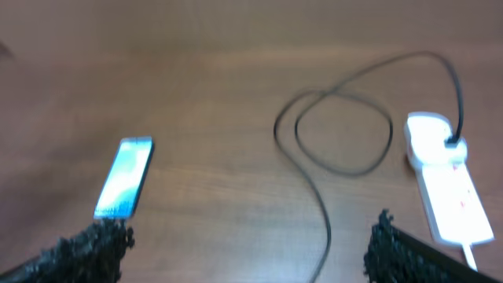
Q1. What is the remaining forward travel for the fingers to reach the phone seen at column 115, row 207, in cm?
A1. 28

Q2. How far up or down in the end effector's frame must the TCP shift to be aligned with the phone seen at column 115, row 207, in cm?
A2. down: 22

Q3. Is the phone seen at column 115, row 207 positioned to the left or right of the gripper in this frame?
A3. left

